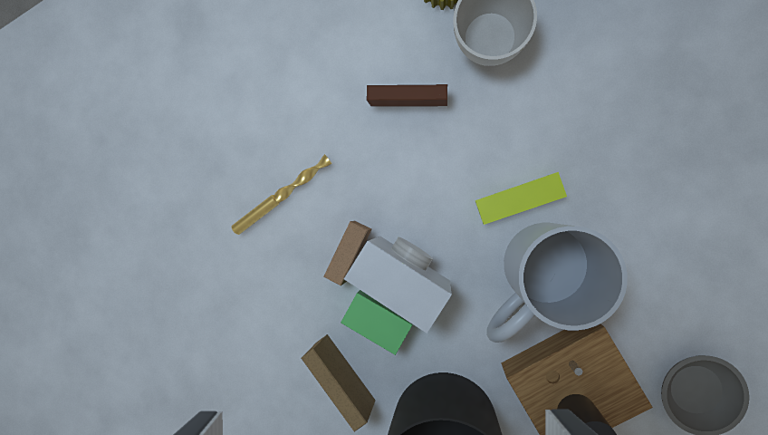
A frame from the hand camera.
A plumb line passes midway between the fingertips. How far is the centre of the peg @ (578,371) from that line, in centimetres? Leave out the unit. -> 12
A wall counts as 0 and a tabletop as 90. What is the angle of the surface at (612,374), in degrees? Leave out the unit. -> 90
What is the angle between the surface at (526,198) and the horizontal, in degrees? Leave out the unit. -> 0
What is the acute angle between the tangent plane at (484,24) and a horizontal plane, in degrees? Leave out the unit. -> 0
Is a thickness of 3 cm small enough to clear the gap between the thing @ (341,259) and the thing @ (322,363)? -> Yes.
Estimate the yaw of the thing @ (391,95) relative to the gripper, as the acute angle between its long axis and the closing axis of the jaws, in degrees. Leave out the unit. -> 2
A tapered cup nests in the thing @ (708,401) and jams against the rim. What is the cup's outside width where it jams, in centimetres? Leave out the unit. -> 5
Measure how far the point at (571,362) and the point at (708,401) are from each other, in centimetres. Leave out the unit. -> 12
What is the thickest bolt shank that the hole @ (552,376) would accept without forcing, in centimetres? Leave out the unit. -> 1
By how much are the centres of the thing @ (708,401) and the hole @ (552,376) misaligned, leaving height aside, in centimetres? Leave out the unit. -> 12
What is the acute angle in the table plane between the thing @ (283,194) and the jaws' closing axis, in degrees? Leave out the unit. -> 36
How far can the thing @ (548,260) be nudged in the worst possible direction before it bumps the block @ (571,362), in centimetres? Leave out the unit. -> 2
